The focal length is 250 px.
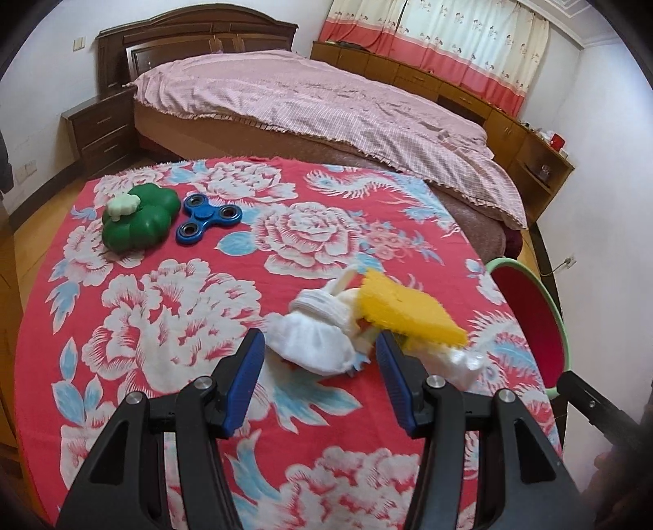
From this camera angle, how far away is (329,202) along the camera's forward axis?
29.7 centimetres

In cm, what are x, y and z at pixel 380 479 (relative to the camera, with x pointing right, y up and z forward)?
(3.9, -14.4, 12.4)

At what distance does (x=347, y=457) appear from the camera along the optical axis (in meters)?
0.133

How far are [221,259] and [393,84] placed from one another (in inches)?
119.80

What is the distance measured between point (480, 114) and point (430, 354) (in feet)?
9.850

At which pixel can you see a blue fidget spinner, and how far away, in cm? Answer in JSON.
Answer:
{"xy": [208, 218], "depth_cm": 23.0}

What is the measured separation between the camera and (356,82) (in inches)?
54.36

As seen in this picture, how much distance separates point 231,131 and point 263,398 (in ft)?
2.905

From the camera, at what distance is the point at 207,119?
0.760m

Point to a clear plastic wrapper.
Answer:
[456,361]

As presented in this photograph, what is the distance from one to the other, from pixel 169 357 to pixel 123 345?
44mm

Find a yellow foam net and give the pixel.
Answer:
(407, 312)

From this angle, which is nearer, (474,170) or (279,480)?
(279,480)

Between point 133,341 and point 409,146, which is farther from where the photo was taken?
point 409,146

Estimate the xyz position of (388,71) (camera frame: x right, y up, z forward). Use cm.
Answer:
(74.9, 228.1, 213.8)

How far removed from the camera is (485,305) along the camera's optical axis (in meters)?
0.246

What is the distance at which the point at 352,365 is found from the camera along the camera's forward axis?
0.523ft

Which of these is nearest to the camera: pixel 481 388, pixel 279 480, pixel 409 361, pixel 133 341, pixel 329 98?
pixel 409 361

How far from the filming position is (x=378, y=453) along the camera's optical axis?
0.450ft

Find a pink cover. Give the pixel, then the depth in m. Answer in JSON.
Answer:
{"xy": [327, 110], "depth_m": 0.714}

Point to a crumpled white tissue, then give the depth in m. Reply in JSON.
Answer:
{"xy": [312, 343], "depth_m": 0.152}

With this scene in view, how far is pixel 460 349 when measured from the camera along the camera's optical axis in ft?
0.555

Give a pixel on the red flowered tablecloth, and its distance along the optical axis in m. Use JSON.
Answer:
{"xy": [172, 310], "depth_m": 0.171}
